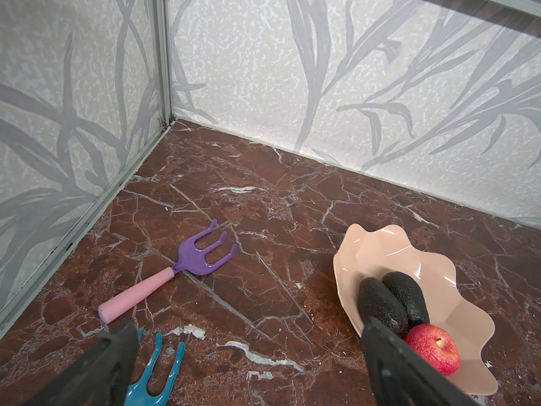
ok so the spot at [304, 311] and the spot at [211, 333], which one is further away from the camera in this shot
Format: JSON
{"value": "spot at [304, 311]"}
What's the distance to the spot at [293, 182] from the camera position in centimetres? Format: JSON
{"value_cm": 57.0}
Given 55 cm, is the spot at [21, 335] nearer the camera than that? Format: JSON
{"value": true}
